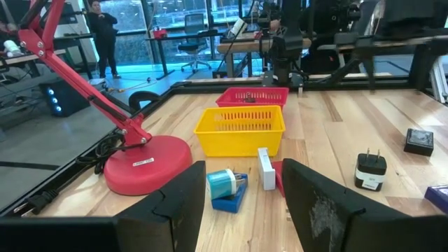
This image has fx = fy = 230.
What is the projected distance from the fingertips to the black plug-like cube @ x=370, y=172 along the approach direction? 16.0 cm ahead.
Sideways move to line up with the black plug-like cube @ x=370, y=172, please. Just about 17.7 cm right.
